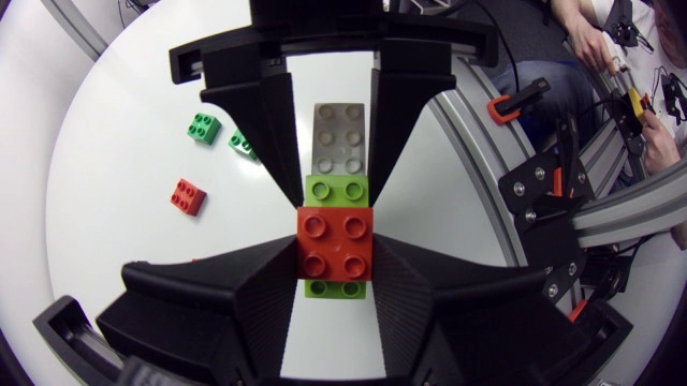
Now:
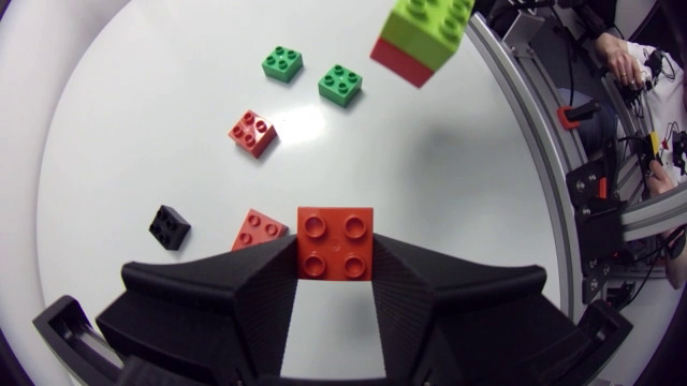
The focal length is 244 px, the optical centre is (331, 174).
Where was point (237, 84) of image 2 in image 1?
[175, 151]
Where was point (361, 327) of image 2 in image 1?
[293, 346]
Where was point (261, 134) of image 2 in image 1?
[191, 198]
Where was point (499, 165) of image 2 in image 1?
[418, 185]
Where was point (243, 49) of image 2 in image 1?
[177, 116]
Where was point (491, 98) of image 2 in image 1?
hidden
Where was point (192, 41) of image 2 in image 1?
[140, 111]
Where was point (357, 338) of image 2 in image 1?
[293, 355]
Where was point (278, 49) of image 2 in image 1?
[197, 117]
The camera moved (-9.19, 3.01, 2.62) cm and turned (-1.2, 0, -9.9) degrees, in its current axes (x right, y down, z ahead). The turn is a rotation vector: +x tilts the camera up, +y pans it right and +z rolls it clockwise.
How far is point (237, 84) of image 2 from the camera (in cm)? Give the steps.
Same point in image 1: (175, 151)
Lens distortion: too large to triangulate
Estimated depth ≈ 24.5 cm
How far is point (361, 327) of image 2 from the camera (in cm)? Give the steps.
Same point in image 1: (293, 346)
Lens distortion: too large to triangulate
Estimated depth ≈ 17.6 cm
